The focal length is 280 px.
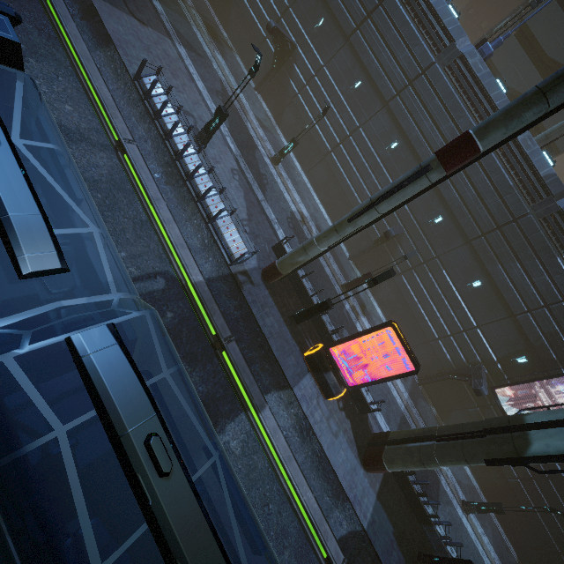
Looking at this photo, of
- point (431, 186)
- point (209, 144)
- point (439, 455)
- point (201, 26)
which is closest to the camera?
point (431, 186)

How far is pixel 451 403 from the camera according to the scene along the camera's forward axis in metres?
23.4

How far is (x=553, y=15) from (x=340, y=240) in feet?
98.8

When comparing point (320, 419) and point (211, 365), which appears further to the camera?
point (320, 419)

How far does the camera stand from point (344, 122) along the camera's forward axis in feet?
76.5

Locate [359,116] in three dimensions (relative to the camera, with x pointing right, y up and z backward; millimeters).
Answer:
(6187, 13257, -22625)

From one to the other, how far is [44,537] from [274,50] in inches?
1269

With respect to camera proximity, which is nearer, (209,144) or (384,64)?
(209,144)

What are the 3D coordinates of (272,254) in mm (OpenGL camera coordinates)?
(-541, 1624, -16500)

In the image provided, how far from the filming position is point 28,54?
11.9 metres

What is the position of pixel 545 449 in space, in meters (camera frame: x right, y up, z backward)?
(9.23, -5.87, -9.86)

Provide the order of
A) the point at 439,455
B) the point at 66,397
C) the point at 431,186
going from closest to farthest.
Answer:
the point at 66,397, the point at 431,186, the point at 439,455

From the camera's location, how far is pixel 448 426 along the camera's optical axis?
13.2 meters

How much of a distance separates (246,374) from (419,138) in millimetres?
20337

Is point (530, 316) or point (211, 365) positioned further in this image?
point (530, 316)

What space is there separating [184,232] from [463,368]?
22.5 m

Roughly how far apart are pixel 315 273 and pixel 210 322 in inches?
361

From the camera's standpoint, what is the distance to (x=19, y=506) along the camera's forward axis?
4898 millimetres

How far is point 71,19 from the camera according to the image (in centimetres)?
1352

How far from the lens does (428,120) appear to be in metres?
20.0

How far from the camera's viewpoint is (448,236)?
829 inches

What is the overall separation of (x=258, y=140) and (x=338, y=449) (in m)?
21.4

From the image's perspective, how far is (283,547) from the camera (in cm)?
1051
